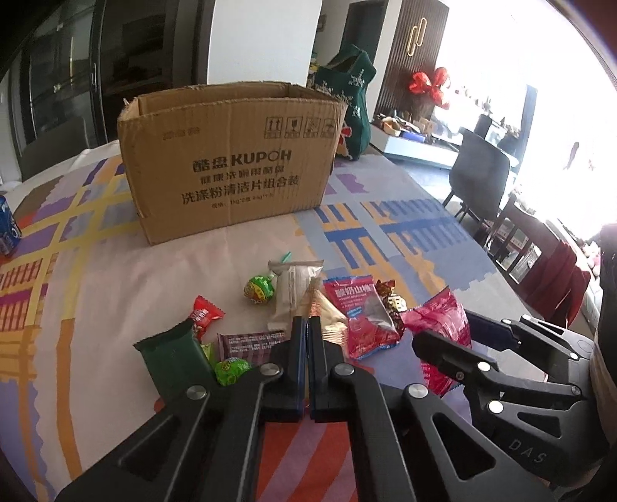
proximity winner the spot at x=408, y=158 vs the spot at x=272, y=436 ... the spot at x=272, y=436
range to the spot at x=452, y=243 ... 324 mm
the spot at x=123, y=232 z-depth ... 238 mm
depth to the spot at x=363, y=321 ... 197 mm
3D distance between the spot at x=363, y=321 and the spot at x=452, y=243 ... 236 mm
